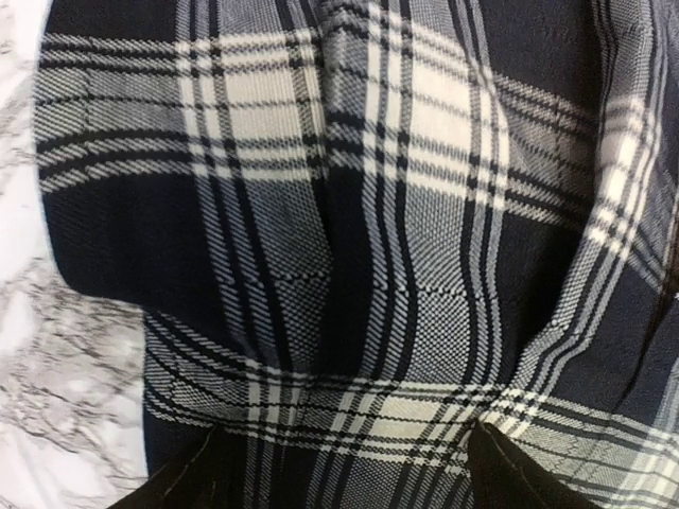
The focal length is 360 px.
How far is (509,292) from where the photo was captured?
99mm

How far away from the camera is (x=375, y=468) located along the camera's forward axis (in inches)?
3.88

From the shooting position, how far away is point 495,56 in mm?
90

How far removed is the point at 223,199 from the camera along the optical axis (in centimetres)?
8.6

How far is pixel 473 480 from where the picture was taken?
0.087 m

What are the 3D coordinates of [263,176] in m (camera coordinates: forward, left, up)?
(0.086, 0.021, 0.021)

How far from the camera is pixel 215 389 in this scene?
9.7 centimetres

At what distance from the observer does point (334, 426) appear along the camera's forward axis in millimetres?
98

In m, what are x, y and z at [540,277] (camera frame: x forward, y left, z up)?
(0.098, -0.059, -0.005)

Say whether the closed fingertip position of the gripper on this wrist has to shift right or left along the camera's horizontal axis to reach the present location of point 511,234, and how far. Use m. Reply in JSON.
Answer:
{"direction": "right", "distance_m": 0.047}

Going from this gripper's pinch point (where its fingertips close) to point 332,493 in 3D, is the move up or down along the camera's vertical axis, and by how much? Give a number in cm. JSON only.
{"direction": "down", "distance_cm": 2.1}

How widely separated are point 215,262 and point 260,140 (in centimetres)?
3.3

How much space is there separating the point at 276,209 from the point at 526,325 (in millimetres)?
81

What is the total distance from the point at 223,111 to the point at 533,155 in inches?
3.50

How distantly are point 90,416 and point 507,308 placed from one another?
14.9cm

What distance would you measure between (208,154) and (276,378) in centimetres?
6.4

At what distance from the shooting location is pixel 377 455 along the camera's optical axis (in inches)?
3.88

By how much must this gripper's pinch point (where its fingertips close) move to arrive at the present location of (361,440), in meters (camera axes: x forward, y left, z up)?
(0.005, -0.004, -0.001)

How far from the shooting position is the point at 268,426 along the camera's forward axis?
9.9cm

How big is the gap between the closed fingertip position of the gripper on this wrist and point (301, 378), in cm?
2.5

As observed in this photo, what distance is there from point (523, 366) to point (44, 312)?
0.552 feet

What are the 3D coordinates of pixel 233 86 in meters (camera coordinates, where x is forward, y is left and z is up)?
(0.082, 0.029, 0.046)
